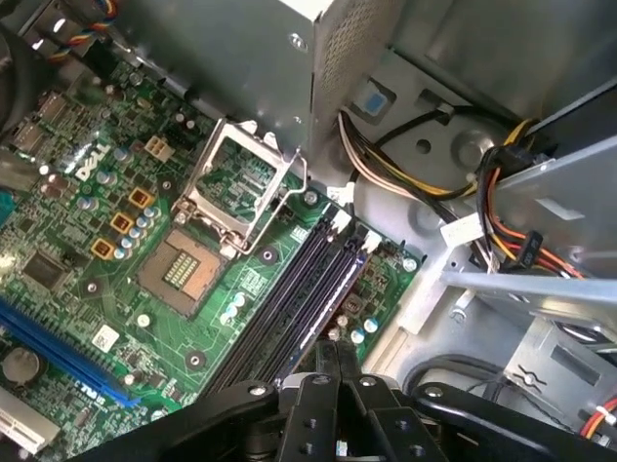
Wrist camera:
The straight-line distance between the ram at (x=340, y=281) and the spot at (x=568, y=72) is 0.15 m.
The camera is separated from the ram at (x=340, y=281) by 0.22 m.
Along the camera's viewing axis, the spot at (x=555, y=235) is 0.20 m out.
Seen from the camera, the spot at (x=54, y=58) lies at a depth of 0.20 m.
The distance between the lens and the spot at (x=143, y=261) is 0.23 m.
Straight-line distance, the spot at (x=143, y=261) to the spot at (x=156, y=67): 0.12 m.
